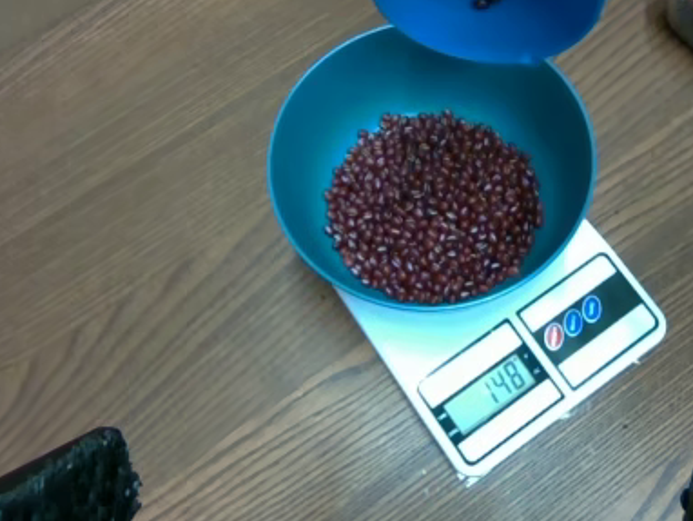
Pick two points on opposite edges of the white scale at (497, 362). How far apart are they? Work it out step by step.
True size ≈ 15.1 cm
Edge pixels: (402, 389), (608, 246)
Size in pixels = √((608 − 402)² + (389 − 246)²) = 251 px
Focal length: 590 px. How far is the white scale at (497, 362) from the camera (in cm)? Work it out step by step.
Distance = focal length × true size / size in pixels = 590 × 15.1 / 251 = 35.5 cm
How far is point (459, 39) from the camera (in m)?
0.242
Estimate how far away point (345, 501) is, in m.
0.338
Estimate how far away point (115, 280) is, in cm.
39.6
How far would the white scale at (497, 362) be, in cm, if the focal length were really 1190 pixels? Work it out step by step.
Distance = focal length × true size / size in pixels = 1190 × 15.1 / 251 = 71.6 cm
